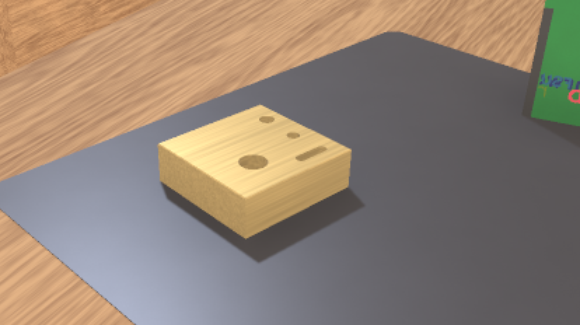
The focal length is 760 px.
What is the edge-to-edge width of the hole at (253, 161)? 1.4 cm.
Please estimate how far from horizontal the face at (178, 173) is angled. 90 deg.
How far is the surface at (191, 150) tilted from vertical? 90 deg.
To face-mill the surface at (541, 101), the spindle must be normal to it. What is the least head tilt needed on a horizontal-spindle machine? 0 deg.
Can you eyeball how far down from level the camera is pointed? 30 deg.
